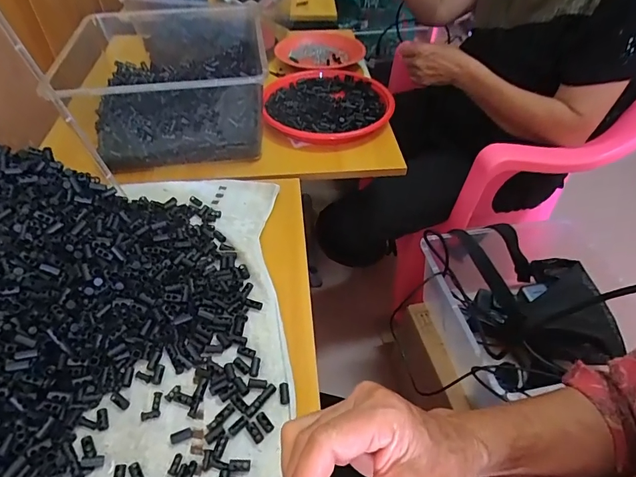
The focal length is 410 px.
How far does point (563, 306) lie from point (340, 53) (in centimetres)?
69.7

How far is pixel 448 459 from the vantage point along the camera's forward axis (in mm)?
248

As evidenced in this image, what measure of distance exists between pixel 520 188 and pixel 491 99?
0.579ft

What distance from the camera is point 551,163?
0.71 metres

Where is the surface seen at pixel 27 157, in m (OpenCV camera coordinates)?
(-0.338, -0.094, 0.477)

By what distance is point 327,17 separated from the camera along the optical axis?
119.9 centimetres

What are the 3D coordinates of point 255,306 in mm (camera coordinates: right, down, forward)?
(-71, 77, 464)

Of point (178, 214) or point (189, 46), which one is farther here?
point (189, 46)

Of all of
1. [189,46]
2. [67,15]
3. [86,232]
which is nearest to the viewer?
[86,232]

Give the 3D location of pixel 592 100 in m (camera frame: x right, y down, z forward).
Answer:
(0.454, -0.228, 0.679)

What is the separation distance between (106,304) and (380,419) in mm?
321

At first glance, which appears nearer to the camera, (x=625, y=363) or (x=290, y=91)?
(x=625, y=363)

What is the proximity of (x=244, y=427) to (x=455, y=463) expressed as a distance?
0.657 feet

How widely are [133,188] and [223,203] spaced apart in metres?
0.14

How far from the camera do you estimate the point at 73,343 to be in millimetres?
404

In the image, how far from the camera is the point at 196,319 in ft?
1.43

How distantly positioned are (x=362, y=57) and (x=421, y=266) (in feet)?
1.65

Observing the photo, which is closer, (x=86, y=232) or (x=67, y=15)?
(x=86, y=232)

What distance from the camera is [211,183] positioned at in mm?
609

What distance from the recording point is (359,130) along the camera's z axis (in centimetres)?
68.4

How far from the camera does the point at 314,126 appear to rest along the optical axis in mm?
694

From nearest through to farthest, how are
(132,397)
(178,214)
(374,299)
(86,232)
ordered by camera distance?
(132,397) < (86,232) < (178,214) < (374,299)

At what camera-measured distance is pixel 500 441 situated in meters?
0.28
